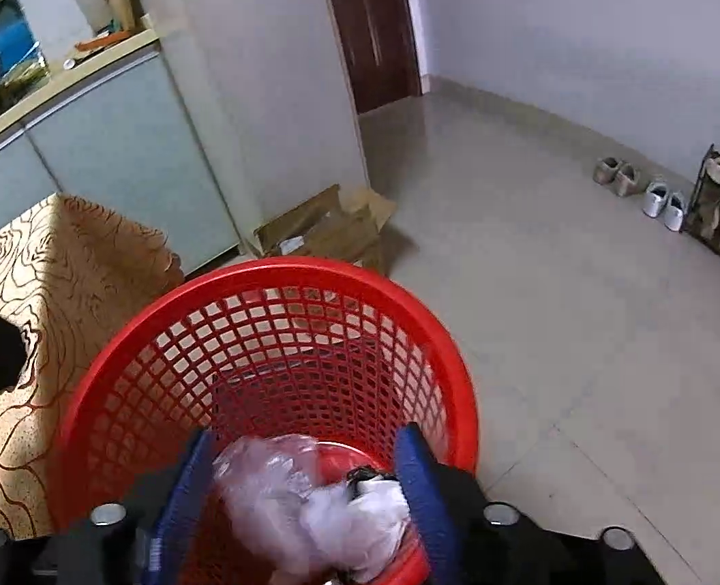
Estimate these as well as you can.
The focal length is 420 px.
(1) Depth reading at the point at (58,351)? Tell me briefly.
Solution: The depth at the point at (58,351) is 23.3 cm.
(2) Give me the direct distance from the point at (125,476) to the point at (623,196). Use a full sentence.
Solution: The real-world distance between the point at (125,476) and the point at (623,196) is approximately 164.5 cm.
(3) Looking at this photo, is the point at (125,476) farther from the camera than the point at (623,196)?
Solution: No.
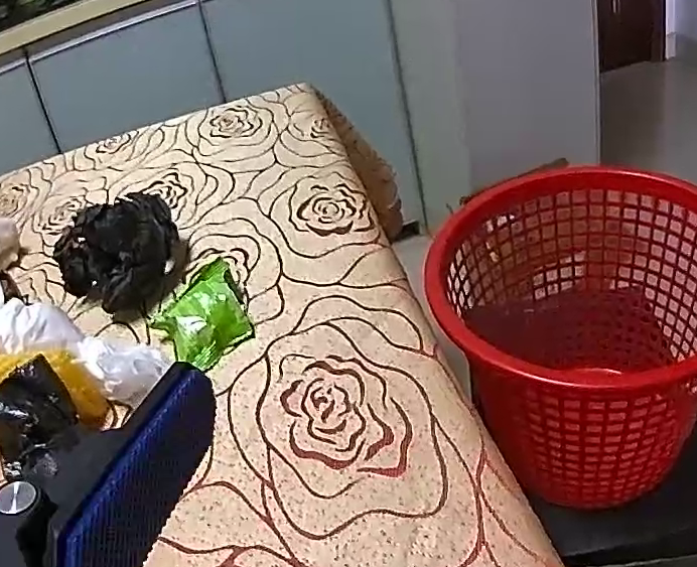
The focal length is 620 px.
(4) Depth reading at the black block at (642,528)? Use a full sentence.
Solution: The depth at the black block at (642,528) is 38.4 cm.
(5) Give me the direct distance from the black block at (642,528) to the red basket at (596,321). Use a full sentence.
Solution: The real-world distance between the black block at (642,528) and the red basket at (596,321) is approximately 17.2 cm.
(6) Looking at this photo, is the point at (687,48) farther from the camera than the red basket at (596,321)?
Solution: Yes.
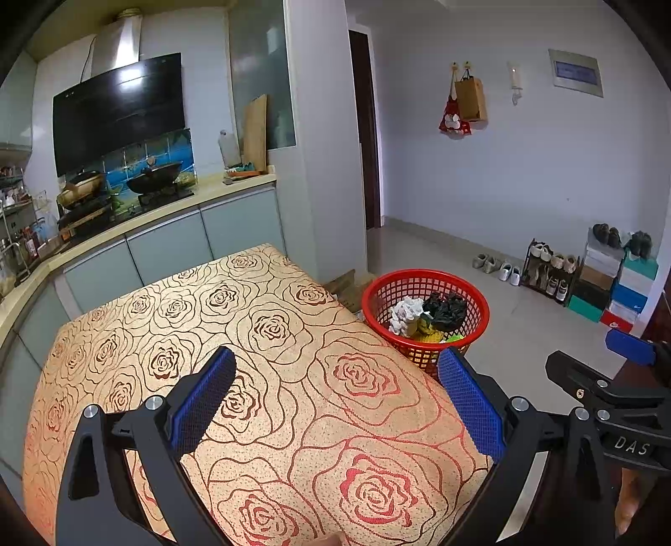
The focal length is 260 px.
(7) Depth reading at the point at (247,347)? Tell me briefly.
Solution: The depth at the point at (247,347) is 33.0 cm.
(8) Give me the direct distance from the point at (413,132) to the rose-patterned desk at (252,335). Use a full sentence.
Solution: The real-world distance between the point at (413,132) and the rose-patterned desk at (252,335) is approximately 220.8 cm.
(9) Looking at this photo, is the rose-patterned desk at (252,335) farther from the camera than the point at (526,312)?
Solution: No.
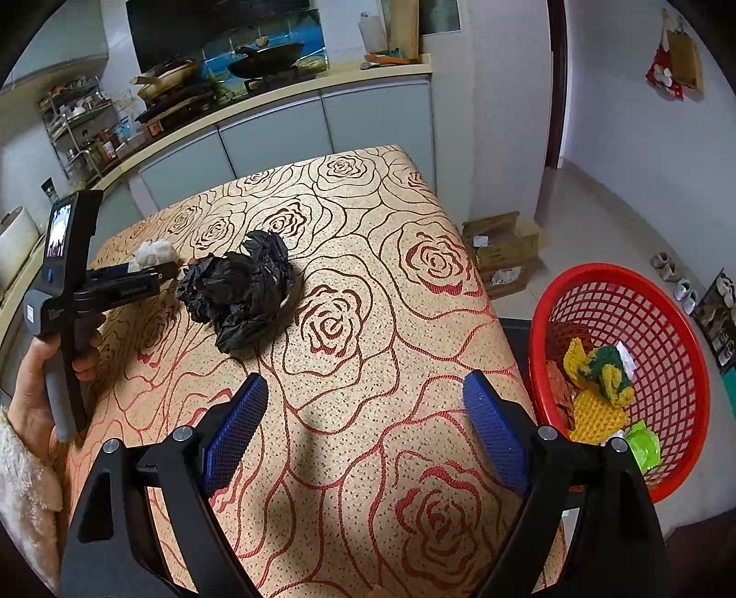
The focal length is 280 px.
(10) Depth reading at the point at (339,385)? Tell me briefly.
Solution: The depth at the point at (339,385) is 16.0 cm.
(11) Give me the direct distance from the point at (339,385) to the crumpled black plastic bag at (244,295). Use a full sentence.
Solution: The real-world distance between the point at (339,385) and the crumpled black plastic bag at (244,295) is approximately 7.7 cm.
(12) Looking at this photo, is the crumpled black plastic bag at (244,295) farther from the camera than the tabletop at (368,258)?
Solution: No.
